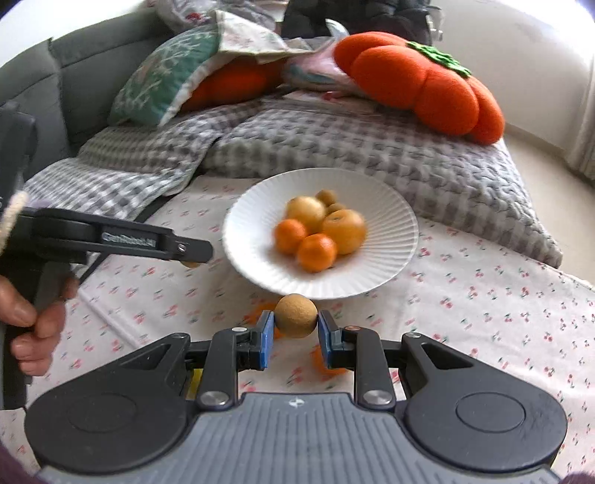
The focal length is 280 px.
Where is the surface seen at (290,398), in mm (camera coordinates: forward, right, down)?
(58, -1, 34)

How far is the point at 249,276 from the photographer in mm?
249

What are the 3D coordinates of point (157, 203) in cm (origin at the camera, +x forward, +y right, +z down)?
(40.9, -22.7, -8.1)

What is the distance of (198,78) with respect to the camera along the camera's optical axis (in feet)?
1.540

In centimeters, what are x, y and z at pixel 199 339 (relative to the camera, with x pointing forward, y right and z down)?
(25.3, -9.6, 8.6)

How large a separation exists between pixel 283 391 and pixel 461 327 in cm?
18.8

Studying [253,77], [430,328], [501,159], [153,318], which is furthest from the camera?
[253,77]

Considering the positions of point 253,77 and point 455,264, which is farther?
point 253,77

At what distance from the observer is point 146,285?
0.997 ft

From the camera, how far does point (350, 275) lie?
26.4cm

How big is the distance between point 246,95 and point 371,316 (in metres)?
0.559

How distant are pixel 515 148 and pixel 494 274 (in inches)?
74.41

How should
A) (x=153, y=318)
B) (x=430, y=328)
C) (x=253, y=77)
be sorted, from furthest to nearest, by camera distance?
1. (x=253, y=77)
2. (x=153, y=318)
3. (x=430, y=328)

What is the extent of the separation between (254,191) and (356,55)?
0.325 meters

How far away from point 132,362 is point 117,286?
0.298m

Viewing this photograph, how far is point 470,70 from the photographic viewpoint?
1432 mm

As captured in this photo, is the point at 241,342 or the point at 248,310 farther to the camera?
the point at 248,310

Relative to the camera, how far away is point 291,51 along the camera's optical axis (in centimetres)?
49.1

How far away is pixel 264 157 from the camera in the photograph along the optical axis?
41.2 cm

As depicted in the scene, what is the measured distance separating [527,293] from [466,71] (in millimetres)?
432

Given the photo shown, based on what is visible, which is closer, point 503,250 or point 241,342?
point 241,342

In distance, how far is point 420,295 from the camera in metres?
0.269

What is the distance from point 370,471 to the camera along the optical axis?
0.117ft
